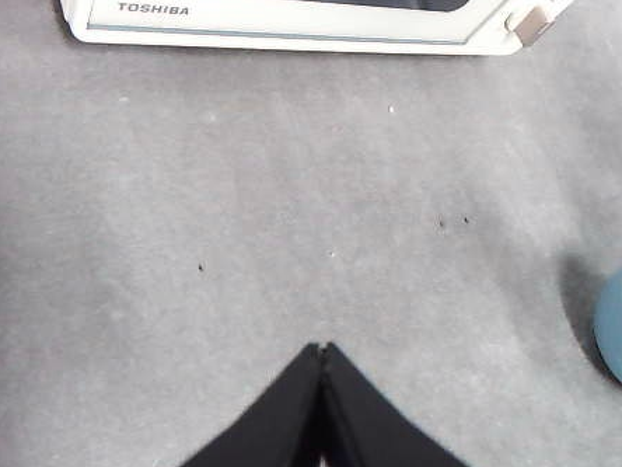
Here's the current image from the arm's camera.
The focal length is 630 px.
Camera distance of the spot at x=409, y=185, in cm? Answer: I'd estimate 46.7 cm.
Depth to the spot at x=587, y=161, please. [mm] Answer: Approximately 577 mm.
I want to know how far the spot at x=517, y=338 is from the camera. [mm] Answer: It's roughly 457 mm from the lens.
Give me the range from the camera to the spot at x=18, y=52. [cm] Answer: Roughly 37.3 cm.
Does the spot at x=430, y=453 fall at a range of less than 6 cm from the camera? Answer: nope
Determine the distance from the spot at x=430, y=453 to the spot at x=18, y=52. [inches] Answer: Around 14.5 in.
